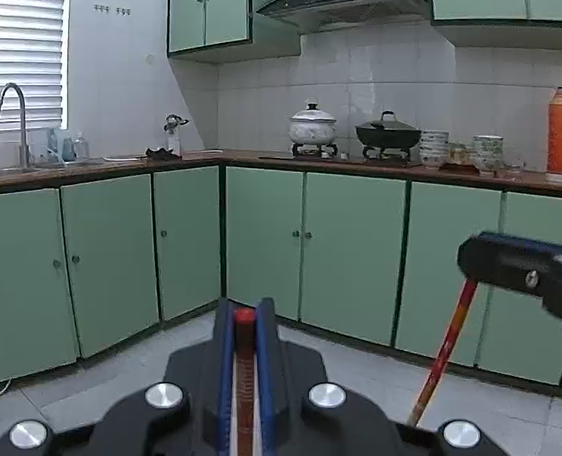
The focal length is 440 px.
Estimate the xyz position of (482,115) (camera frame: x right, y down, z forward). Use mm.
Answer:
(959, -516, 1850)

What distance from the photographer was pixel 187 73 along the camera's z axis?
2543 mm

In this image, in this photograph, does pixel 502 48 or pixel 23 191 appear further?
pixel 502 48

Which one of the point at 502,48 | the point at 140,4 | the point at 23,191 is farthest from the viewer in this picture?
the point at 140,4

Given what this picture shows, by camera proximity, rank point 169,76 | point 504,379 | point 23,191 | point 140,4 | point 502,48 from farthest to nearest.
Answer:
point 169,76 > point 140,4 > point 502,48 > point 504,379 > point 23,191

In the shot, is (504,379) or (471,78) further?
(471,78)

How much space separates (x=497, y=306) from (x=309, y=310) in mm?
851

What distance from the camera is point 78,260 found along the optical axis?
151.4 cm

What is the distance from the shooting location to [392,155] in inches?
74.77

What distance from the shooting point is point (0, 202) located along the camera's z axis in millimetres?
1234

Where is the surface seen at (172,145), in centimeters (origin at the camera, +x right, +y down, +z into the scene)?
(-61.1, -46.6, 238.5)

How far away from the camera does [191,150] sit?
2661 mm

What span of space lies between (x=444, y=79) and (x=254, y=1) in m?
1.024

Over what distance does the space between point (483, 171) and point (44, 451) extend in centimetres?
167.0

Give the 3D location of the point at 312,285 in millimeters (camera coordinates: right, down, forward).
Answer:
(141, 257, 1937)

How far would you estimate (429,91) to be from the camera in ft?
6.529

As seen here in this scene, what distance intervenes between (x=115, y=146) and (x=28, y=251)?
40.02 inches

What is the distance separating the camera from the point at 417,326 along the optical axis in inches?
65.46

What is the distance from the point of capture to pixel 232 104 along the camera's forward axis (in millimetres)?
2739

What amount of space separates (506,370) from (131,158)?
6.256 feet

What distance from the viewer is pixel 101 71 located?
2.057 meters

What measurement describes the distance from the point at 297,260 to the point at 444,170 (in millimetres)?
768

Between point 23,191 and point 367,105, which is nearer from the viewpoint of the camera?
point 23,191
